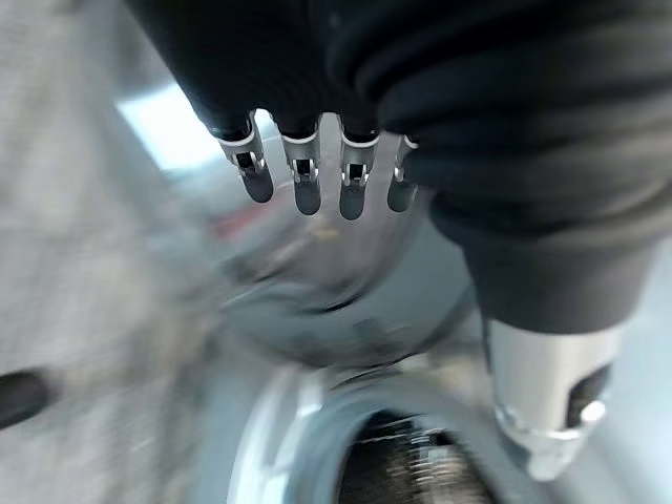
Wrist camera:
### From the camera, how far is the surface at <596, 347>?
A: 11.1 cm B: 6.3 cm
B

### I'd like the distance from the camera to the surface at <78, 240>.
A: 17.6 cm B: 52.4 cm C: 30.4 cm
B

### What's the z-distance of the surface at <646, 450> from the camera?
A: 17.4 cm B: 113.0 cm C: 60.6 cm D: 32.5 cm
A

